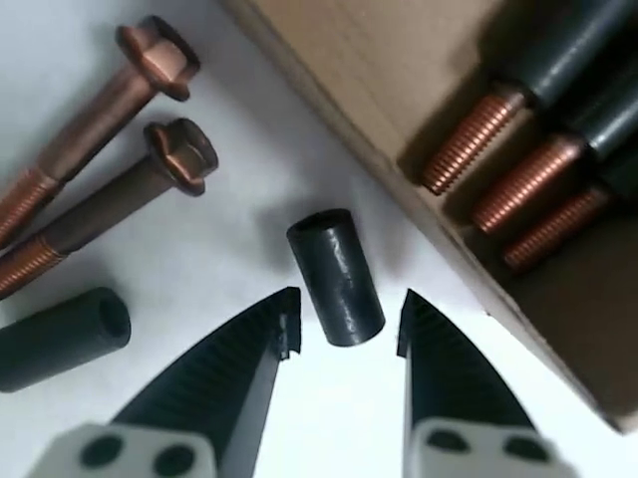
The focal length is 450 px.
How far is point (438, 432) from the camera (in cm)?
7.9
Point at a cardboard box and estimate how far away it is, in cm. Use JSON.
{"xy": [399, 69], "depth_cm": 11.7}
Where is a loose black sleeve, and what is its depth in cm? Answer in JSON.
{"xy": [335, 270], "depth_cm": 11.9}
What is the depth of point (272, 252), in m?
0.132
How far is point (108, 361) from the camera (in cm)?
13.7
